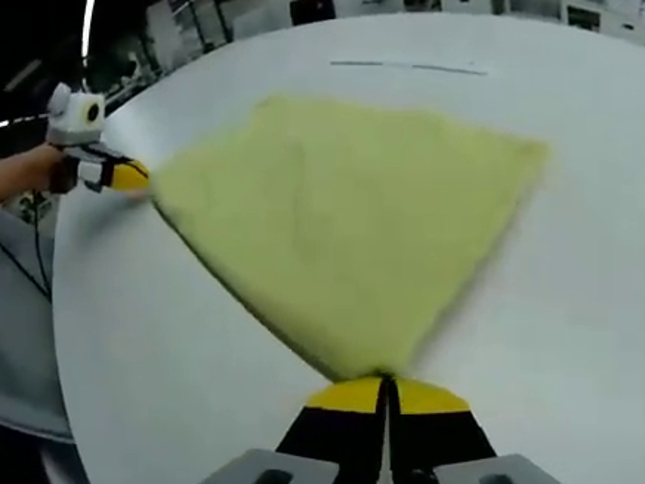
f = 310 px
* **distance from camera to the point at (238, 19):** 1669 millimetres
* **the point at (354, 289) z-depth:** 153 millimetres
* **the point at (554, 133)-the point at (593, 265) closer to camera:** The point at (593, 265)
* **depth at the point at (398, 17):** 806 millimetres
